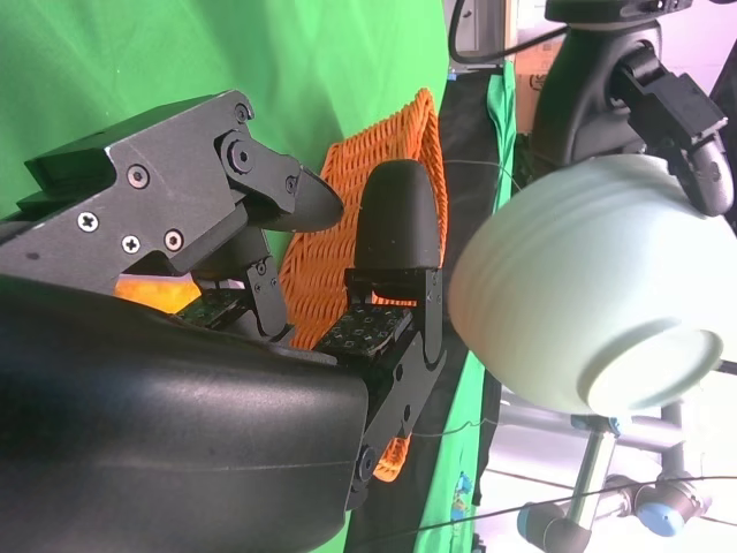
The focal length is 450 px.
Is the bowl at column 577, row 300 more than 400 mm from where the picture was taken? No
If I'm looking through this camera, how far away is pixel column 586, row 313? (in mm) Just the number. 233
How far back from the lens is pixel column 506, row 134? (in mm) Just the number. 1228
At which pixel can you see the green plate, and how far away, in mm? Green plate not found
